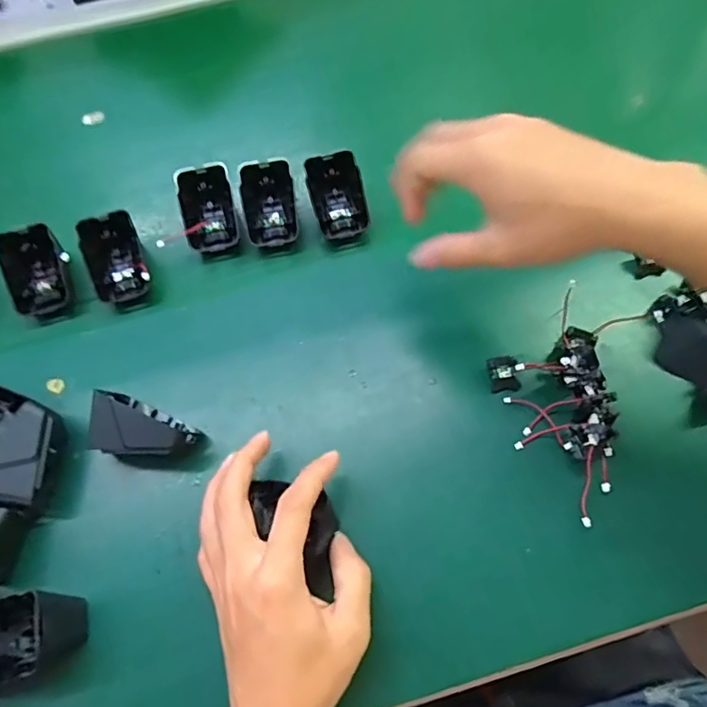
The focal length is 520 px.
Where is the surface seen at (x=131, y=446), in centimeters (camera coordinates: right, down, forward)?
(-14.2, 5.9, 33.0)

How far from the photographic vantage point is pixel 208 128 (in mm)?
945

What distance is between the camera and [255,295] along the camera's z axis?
418 mm

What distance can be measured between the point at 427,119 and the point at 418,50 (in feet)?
0.43

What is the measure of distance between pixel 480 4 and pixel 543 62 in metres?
0.15

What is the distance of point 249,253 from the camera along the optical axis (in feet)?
1.43

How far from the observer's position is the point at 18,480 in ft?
1.05

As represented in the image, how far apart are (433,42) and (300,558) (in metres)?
0.97

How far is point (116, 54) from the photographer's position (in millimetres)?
765

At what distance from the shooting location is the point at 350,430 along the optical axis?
0.36 m

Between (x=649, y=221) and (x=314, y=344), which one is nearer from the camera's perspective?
(x=649, y=221)

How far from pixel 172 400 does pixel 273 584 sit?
16.4cm

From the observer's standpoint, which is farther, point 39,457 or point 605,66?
point 605,66

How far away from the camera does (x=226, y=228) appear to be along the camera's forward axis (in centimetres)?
43.4

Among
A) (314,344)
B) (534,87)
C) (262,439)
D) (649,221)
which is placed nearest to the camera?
(649,221)

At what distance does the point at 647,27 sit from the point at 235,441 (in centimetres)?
92.3

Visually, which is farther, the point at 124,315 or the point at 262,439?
the point at 124,315

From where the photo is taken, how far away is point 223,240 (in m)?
0.43

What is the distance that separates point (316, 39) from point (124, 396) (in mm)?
819

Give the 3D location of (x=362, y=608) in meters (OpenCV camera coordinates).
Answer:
(0.005, 0.139, 0.282)

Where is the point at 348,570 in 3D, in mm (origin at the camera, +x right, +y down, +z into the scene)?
(-3, 123, 293)

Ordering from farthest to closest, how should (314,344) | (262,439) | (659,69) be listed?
(659,69), (314,344), (262,439)

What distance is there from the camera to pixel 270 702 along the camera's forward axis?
254 millimetres
